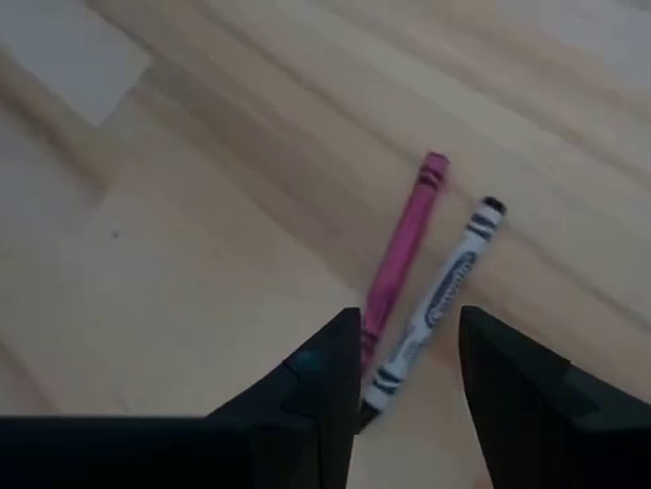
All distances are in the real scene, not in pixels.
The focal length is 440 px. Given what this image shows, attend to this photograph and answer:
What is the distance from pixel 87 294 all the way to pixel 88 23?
5.35 inches

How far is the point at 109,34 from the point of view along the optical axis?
0.741ft

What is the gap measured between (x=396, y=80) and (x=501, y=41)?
0.143ft

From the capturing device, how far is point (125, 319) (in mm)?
190

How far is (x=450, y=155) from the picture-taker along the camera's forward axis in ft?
0.542

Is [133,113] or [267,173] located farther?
[133,113]

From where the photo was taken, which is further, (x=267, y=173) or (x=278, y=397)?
(x=267, y=173)

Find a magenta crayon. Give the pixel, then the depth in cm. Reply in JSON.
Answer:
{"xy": [399, 258], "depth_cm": 16.1}

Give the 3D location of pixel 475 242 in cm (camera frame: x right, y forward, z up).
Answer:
(5.4, 15.4, 0.1)

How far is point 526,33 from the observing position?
0.546ft

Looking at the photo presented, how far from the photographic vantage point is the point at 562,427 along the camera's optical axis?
0.188ft

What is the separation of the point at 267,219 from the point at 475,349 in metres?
0.111

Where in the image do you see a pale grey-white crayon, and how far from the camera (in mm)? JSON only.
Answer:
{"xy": [441, 306], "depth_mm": 151}

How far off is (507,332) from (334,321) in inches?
1.44

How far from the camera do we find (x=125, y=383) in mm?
184

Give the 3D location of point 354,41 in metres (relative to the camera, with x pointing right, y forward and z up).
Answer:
(0.013, 0.187, 0.086)

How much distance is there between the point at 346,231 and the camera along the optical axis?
17.1cm

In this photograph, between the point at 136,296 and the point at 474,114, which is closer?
the point at 474,114

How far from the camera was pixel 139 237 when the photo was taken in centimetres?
19.6
